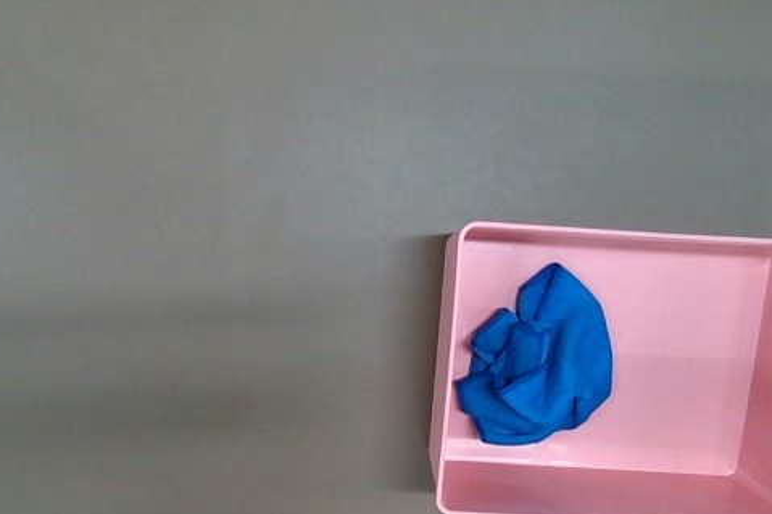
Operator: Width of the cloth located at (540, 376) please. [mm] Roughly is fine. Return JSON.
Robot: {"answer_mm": 162}
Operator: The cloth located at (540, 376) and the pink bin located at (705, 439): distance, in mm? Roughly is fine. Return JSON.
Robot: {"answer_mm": 196}
